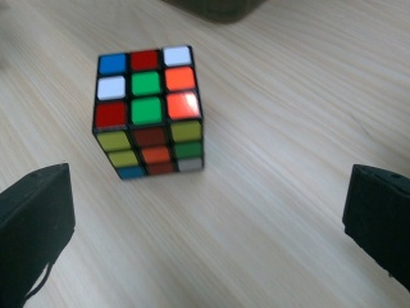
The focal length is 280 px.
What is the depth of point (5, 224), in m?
0.056
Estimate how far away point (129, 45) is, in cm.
25.2
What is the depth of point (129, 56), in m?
0.159
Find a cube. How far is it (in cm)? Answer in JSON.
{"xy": [148, 108], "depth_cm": 14.0}
